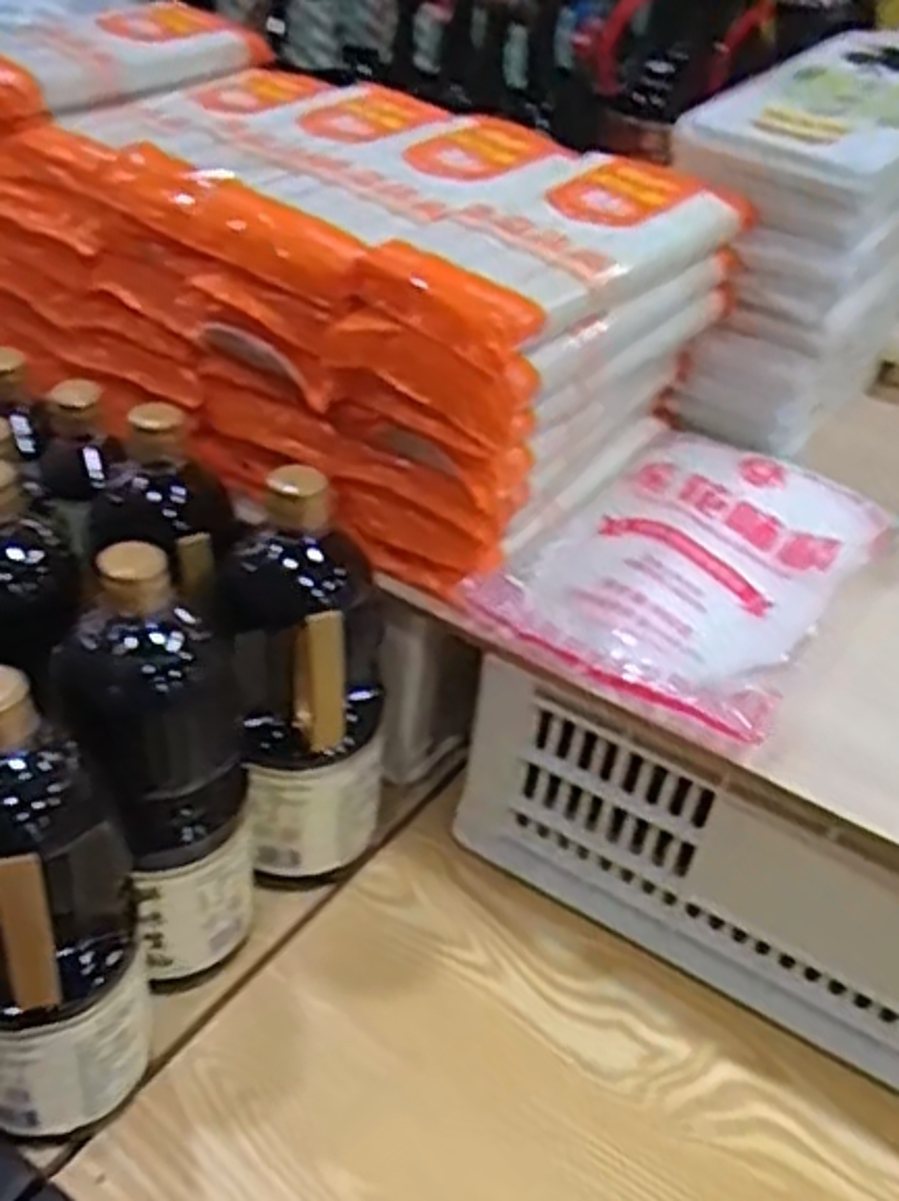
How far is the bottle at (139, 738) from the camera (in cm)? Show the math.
Opposite edges: (97, 554), (235, 952)
True size ≈ 23.4 cm
Apparent size = sqrt((235 - 97)^2 + (952 - 554)^2) = 421 px
Focal length ≈ 1180 px
Distance from the camera = focal length * true size / apparent size = 1180 * 23.4 / 421 = 65.6 cm
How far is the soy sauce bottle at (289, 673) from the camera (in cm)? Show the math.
Opposite edges: (278, 467), (340, 872)
True size ≈ 25.0 cm
Apparent size = sqrt((340 - 278)^2 + (872 - 467)^2) = 410 px
Distance from the camera = focal length * true size / apparent size = 1180 * 25.0 / 410 = 72.0 cm
